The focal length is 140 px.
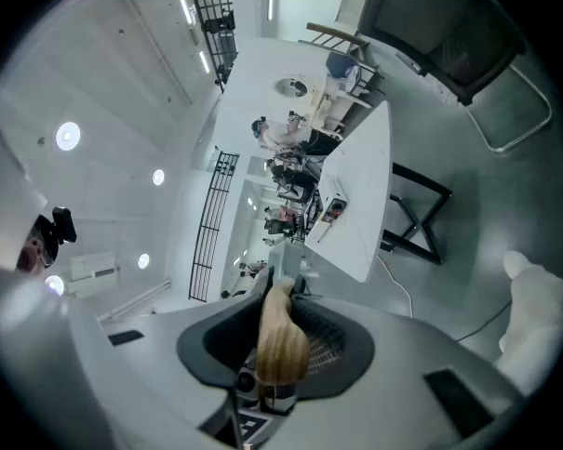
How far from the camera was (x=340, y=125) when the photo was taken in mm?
2536

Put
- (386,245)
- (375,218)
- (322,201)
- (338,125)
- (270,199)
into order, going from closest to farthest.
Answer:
(375,218)
(322,201)
(386,245)
(338,125)
(270,199)

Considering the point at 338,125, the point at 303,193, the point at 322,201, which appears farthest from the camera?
the point at 303,193

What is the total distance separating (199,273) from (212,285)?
69.2cm

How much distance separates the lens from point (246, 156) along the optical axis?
509.6cm

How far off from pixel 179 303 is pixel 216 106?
845.0 centimetres

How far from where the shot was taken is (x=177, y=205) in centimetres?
483.8

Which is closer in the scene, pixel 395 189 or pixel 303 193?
pixel 395 189

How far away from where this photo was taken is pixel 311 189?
155.52 inches

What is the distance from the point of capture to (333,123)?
99.36 inches

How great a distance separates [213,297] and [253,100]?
642.3cm

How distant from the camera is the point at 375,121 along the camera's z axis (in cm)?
44.4

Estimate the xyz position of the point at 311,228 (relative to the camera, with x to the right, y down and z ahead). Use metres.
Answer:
(0.164, 0.018, 0.762)

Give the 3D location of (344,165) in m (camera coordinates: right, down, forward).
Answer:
(0.347, -0.320, 0.696)

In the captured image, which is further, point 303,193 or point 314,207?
point 303,193

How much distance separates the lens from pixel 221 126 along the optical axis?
11.449 feet

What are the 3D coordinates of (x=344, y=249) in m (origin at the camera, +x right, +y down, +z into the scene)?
(0.264, 0.103, 0.556)

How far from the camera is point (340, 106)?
2.044 metres

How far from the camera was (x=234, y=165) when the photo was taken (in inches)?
203.37

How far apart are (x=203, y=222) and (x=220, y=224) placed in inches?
28.40

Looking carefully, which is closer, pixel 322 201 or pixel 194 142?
pixel 322 201

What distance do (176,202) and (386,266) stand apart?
659.5 centimetres

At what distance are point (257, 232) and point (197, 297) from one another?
3.776m
